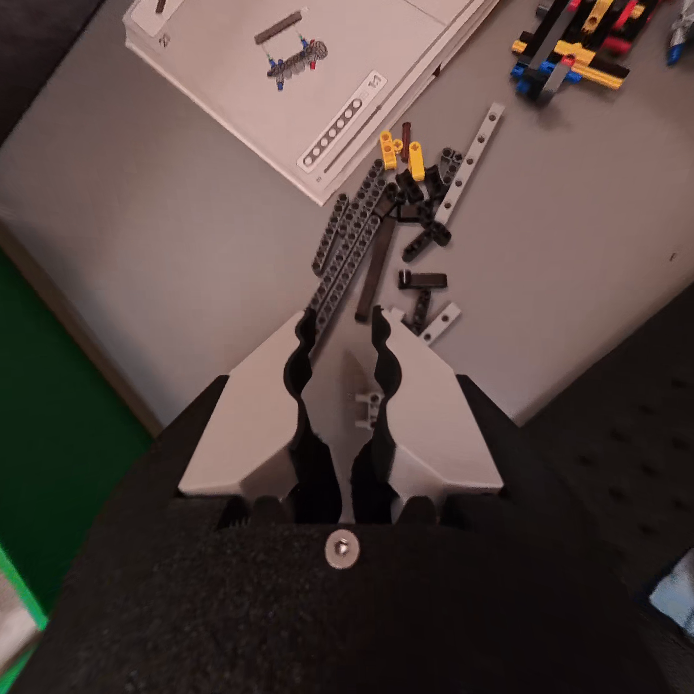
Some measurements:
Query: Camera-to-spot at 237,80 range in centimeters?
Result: 20.2
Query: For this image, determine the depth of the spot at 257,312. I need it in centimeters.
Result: 19.6
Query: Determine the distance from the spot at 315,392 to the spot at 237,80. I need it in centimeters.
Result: 22.1
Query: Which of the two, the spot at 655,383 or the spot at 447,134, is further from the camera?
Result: spot at 447,134
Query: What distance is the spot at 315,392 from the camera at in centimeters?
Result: 19.1
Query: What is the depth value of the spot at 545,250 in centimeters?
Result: 18.8
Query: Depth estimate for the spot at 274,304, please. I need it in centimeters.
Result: 19.6
